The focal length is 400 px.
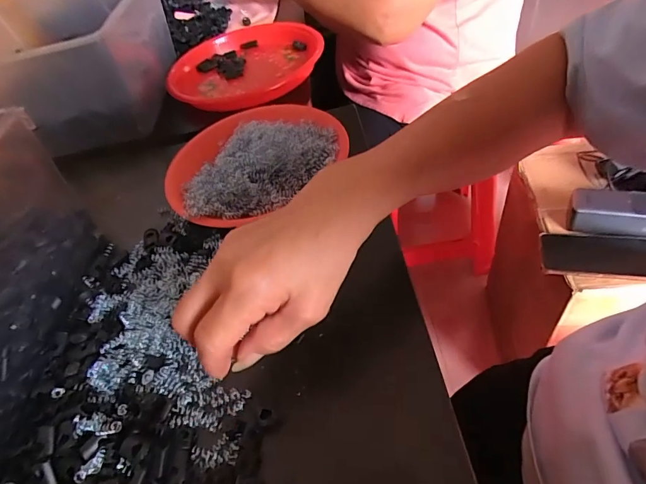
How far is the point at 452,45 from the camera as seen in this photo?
0.727 metres

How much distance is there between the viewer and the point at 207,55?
678mm

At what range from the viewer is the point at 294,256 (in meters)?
0.219

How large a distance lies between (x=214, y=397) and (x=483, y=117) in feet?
0.913

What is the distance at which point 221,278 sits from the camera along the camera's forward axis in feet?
0.734

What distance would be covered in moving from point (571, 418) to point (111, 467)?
33.3 centimetres

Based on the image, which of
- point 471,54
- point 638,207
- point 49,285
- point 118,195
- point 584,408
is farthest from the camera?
point 471,54

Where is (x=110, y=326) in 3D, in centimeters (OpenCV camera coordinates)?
(-17.8, 7.1, 33.1)

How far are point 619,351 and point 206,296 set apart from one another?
1.050ft

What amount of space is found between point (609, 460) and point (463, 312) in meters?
0.887

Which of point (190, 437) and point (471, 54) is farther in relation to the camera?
point (471, 54)

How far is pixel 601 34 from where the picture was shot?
25.5cm

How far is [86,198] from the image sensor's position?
503mm

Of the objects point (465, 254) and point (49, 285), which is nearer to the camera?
point (49, 285)

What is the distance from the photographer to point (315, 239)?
0.749 feet

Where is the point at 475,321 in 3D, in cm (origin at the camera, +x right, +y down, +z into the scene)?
(43.2, 22.5, 112.1)

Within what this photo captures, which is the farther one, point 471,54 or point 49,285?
point 471,54

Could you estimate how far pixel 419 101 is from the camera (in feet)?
2.491

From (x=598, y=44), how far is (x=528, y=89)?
46 mm

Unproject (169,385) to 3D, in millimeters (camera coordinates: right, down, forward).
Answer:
(-114, 106, 292)

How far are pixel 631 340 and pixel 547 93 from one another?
20.7 centimetres

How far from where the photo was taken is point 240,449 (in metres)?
0.252

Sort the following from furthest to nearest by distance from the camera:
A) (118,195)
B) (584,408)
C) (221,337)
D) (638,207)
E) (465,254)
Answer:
(465,254) > (638,207) > (118,195) > (584,408) > (221,337)
